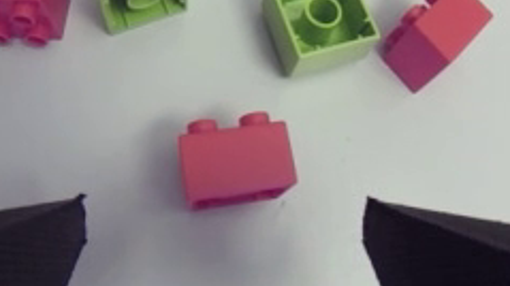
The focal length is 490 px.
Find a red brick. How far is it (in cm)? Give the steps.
Position in the image: (237, 161)
Opposite edges: (180, 168), (290, 151)
Apparent size = √((290 - 180)² + (168 - 151)²) = 111 px
Physical size ≈ 3.1 cm
Distance from the camera = focal length × physical size / apparent size = 490 × 3.1 / 111 = 13.7 cm
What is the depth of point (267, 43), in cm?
18.3
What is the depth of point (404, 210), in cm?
8.9
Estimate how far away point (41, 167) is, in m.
0.16
